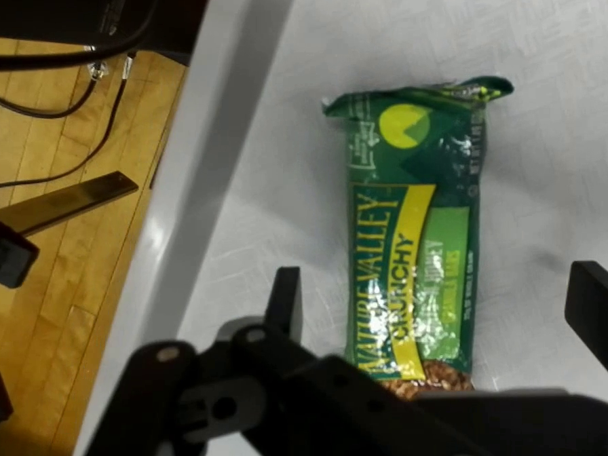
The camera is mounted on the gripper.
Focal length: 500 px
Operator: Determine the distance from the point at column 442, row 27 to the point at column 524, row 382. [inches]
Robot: I get 5.2 inches.
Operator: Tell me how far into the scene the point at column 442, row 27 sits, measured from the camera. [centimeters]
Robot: I'd estimate 15.4 centimeters.
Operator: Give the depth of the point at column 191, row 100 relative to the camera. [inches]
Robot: Roughly 6.3 inches from the viewpoint.
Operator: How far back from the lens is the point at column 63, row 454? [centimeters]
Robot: I'd say 123.7 centimeters.
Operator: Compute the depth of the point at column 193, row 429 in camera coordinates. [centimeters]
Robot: Around 11.5 centimeters.
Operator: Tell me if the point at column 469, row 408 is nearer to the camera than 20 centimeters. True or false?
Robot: true
